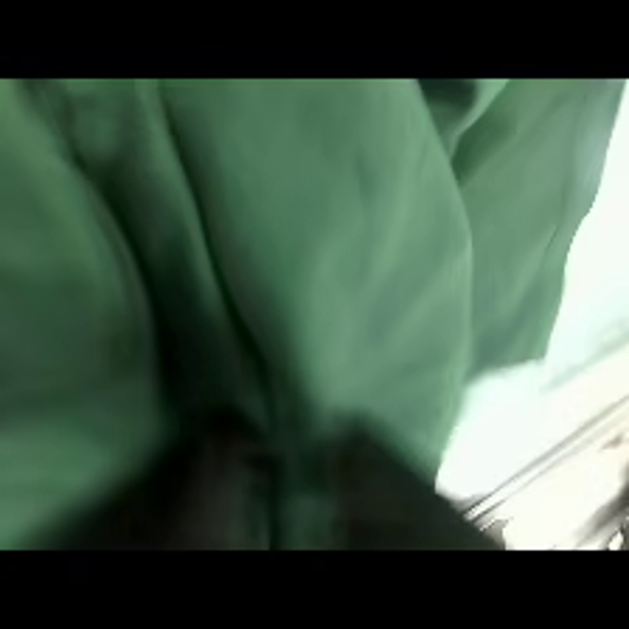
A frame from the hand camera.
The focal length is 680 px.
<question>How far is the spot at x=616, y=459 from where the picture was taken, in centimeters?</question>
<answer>That's 50.7 centimeters.</answer>
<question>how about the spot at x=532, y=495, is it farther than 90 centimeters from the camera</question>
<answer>No</answer>
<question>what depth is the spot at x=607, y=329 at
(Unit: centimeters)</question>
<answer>Roughly 41.6 centimeters from the viewpoint.</answer>
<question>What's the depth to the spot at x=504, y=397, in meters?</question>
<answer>Depth: 0.374 meters.</answer>
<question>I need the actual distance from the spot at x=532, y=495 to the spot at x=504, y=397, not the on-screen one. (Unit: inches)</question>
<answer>roughly 4.3 inches</answer>
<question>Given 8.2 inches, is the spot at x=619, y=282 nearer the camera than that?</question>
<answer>No</answer>
